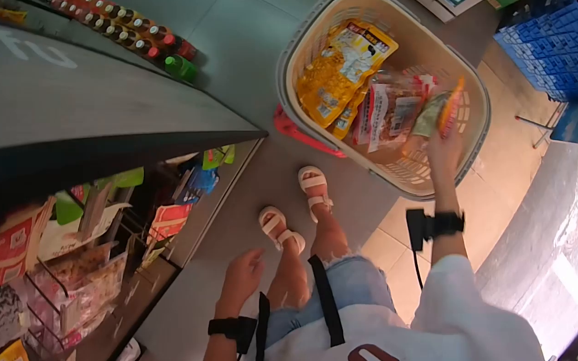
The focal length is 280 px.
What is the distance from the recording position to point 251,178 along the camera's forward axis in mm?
1210

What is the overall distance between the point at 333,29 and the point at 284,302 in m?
0.64

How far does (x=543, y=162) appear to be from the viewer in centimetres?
142.1

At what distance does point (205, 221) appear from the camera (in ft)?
3.53

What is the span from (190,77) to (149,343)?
1.51 metres

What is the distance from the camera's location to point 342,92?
0.52 metres

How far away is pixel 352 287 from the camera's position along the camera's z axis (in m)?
0.49

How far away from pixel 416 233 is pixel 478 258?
1665 millimetres

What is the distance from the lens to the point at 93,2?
2.962 ft

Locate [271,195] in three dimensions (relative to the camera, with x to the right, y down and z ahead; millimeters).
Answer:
(-72, 63, 1186)

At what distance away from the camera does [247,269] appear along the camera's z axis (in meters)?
0.48

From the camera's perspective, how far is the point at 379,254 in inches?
51.98

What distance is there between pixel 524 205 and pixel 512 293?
84.2 cm

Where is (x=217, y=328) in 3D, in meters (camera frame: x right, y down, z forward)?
(-0.115, 0.232, 0.390)

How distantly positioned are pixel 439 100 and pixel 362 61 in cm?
16.2

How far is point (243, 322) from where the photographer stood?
1.369 ft

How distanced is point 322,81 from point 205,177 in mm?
499

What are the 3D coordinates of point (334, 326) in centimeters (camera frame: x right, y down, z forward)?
(7.3, 23.8, 41.3)
